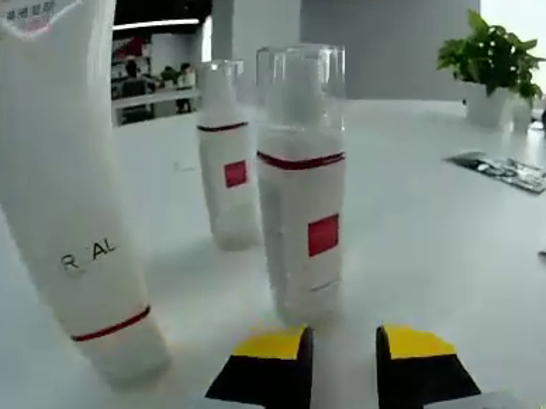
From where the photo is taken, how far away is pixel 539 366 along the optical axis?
8.0 centimetres

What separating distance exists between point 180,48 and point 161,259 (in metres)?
5.382

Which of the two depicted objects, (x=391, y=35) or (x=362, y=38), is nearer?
(x=391, y=35)

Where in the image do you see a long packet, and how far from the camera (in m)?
[505, 170], 0.316 m

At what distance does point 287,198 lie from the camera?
0.355 feet

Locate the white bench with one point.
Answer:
[463, 257]

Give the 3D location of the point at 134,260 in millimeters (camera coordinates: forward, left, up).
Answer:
(102, 52, -21)

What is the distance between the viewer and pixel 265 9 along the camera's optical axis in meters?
2.338

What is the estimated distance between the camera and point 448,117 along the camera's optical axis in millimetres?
777

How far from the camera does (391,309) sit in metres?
0.138

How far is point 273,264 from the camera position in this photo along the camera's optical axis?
0.417ft

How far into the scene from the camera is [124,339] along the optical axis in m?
0.099

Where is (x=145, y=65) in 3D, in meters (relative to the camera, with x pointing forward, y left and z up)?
(4.403, 2.298, 2.286)

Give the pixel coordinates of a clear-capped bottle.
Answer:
(301, 187)

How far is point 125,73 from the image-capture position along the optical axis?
12.062 ft

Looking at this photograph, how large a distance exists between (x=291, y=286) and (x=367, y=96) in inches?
121.29

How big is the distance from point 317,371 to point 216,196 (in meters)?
0.119

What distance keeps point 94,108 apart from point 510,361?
18.9 cm

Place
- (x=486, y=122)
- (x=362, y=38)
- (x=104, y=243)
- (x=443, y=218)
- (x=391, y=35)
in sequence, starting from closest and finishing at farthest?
1. (x=104, y=243)
2. (x=443, y=218)
3. (x=486, y=122)
4. (x=391, y=35)
5. (x=362, y=38)

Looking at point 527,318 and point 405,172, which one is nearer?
point 527,318

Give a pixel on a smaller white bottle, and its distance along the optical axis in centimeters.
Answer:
[227, 166], 17.8 centimeters

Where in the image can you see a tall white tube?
[62,138]
